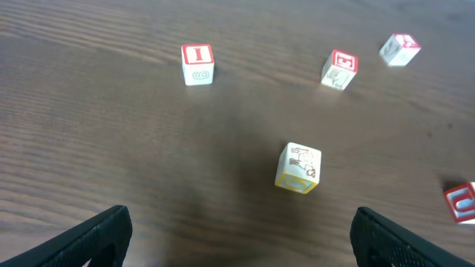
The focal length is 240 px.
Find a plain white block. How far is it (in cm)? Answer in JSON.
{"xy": [401, 47], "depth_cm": 31.1}
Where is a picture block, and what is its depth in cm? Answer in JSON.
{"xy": [459, 196], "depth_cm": 22.5}
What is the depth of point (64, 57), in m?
0.255
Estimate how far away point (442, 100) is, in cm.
31.5
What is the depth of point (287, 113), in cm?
26.3
